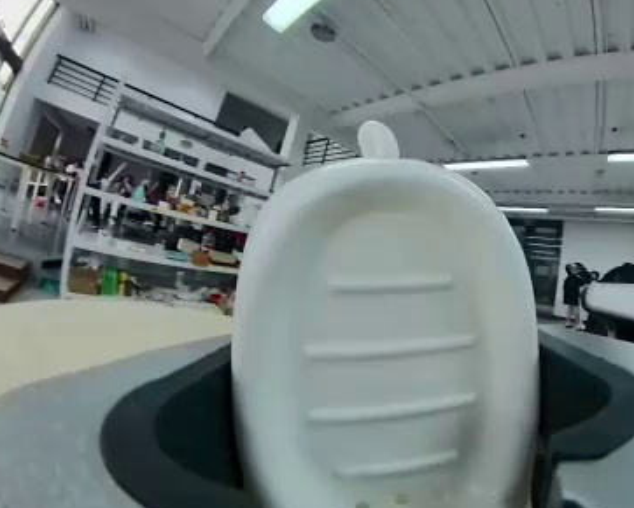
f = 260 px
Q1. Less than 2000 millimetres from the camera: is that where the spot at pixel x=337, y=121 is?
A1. no

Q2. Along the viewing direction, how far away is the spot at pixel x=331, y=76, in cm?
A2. 245 centimetres

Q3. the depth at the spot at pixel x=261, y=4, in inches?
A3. 63 inches

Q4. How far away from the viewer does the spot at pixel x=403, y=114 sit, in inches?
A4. 110 inches

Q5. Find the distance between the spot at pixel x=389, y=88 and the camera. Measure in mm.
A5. 2363 millimetres

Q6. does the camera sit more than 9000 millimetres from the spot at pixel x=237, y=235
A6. no

